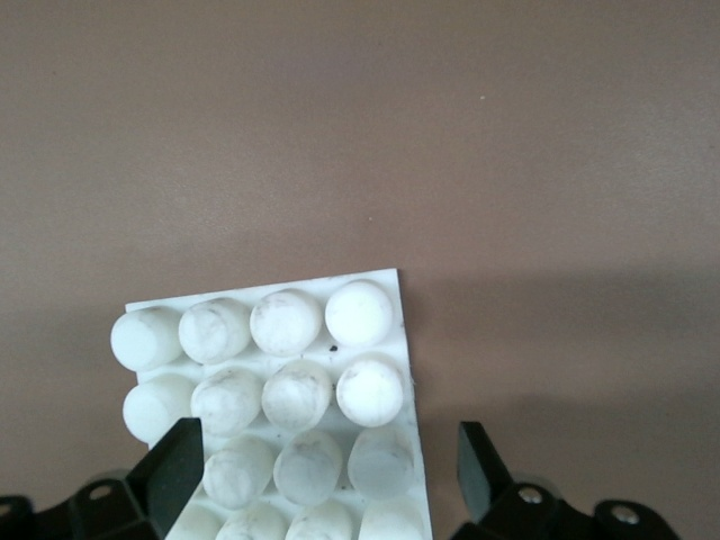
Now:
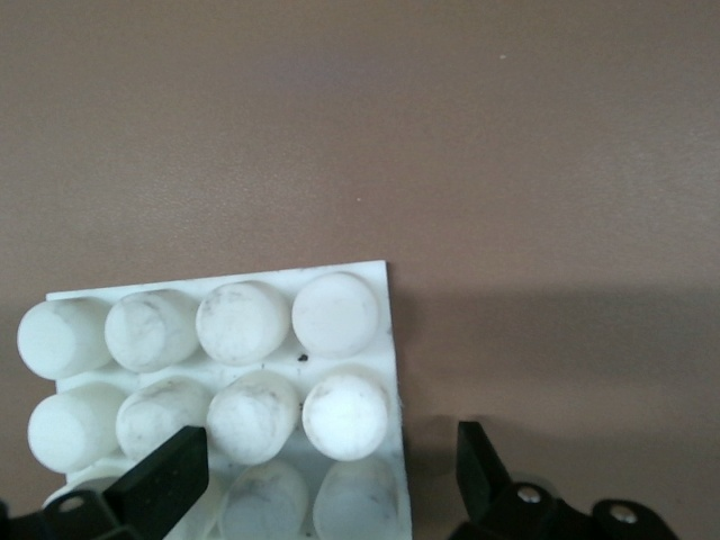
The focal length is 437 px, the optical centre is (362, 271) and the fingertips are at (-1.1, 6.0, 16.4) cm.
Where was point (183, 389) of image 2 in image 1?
[241, 376]
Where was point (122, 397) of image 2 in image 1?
[191, 384]
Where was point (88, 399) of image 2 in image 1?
[167, 386]
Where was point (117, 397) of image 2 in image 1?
[187, 384]
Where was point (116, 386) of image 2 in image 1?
[184, 376]
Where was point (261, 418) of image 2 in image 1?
[304, 396]
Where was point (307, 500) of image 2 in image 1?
[342, 458]
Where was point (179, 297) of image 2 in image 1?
[233, 304]
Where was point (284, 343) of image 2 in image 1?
[318, 337]
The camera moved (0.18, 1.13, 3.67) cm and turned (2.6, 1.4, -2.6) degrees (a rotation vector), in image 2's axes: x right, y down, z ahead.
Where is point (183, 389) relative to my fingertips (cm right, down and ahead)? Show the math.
In image 1: (241, 376)
Lens distortion: small
Without the rotation = (241, 376) rotated by (-2.6, -1.4, 2.6) degrees = (223, 392)
Parallax in x = 223 - 183 = 40 px
Pixels from centre = 223 - 362 = -139 px
Depth = (focal length * move right - pixels from centre * move ahead) / parallax = (437 * 0.18 - (-139) * 3.67) / 40 = (78.66 - (-510.13)) / 40 = 588.79 / 40 = 14.7 cm
Right of the camera = (x - centre x) * depth / focal length = (183 - 362) * 14.7 / 437 = -6.0 cm
Down from the camera = (y - centre y) * depth / focal length = (389 - 271) * 14.7 / 437 = 4.0 cm
Offset = (right, down, depth) - fingertips = (-6.0, 4.0, 14.7) - (-1.1, 6.0, 16.4) = (-4.9, -2.0, -1.7) cm
Would closing now pinch that exact spot? no
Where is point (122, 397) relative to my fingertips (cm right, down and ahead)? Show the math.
In image 1: (191, 384)
Lens distortion: small
Without the rotation = (191, 384) rotated by (-2.6, -1.4, 2.6) degrees = (171, 398)
Parallax in x = 171 - 122 = 49 px
Pixels from centre = 171 - 362 = -191 px
Depth = (focal length * move right - pixels from centre * move ahead) / parallax = (437 * 0.18 - (-191) * 3.67) / 49 = (78.66 - (-700.97)) / 49 = 779.63 / 49 = 15.9 cm
Right of the camera ≈ -8.9 cm
Down from the camera ≈ 4.6 cm
Offset = (right, down, depth) - fingertips = (-8.9, 4.6, 15.9) - (-1.1, 6.0, 16.4) = (-7.8, -1.4, -0.5) cm
Would closing now pinch that exact spot? no
